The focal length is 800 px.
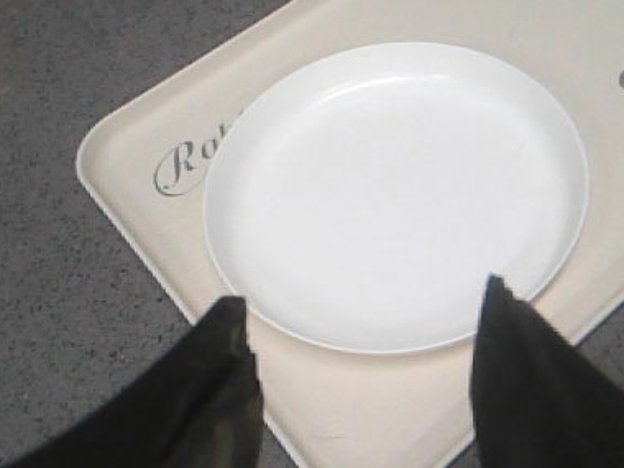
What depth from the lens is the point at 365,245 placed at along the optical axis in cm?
38.3

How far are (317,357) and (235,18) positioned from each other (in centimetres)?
24.3

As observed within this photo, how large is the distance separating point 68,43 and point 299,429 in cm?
30.7

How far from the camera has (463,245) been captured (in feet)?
1.219

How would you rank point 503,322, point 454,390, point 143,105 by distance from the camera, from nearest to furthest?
point 503,322, point 454,390, point 143,105

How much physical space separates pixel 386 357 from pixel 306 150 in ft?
0.413

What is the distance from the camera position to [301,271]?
38.2 cm

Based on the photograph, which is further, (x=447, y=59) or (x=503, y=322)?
(x=447, y=59)

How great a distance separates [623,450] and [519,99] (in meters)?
0.344

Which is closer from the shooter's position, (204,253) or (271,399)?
(271,399)

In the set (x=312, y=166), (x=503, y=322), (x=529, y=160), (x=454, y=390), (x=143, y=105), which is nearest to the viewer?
(x=503, y=322)

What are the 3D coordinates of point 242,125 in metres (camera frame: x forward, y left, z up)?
(0.420, 0.036, 0.057)

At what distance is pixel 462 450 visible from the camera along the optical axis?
320 mm

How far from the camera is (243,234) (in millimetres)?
398

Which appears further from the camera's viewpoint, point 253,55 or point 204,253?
point 253,55

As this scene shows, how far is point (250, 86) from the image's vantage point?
46.3 cm

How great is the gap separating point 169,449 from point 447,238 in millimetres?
305

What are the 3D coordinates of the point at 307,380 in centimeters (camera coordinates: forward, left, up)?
(35.3, 0.1, -6.2)

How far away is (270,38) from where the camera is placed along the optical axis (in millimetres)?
481

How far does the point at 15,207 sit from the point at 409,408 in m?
0.242

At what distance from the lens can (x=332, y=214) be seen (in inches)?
15.62

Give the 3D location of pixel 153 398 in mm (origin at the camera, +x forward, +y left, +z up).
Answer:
(90, 17, -17)

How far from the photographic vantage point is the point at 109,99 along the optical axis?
482mm
